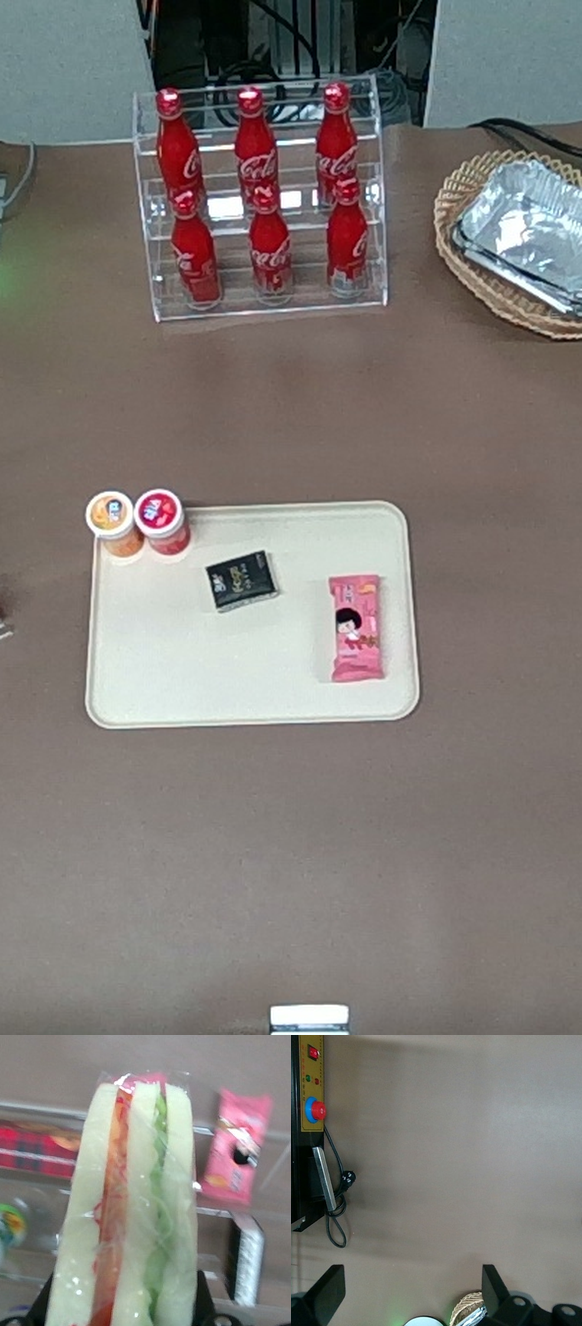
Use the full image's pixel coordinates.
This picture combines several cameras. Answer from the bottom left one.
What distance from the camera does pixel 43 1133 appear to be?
38.7 cm

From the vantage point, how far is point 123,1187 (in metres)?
0.14

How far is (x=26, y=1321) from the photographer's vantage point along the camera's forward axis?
4.51 inches

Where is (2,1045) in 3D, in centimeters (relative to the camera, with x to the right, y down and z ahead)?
(-18.2, -17.2, 47.5)

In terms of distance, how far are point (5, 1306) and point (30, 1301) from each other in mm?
24

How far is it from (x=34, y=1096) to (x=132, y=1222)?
1.296 ft

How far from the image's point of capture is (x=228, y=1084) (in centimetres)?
46.3

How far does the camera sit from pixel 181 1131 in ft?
0.56

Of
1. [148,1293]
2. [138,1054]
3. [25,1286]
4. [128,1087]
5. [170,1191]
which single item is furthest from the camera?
[138,1054]

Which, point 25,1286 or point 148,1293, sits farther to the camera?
point 25,1286

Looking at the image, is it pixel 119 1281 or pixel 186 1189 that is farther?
pixel 186 1189

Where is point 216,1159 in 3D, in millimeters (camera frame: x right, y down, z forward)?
(79, -24, 418)

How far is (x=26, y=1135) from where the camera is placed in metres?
0.38

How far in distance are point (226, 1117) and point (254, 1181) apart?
0.12m

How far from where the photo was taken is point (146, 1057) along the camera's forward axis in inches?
18.28

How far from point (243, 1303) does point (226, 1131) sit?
0.18m

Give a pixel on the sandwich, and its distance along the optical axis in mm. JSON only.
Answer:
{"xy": [125, 1243], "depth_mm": 129}

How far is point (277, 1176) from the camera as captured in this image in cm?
47.9
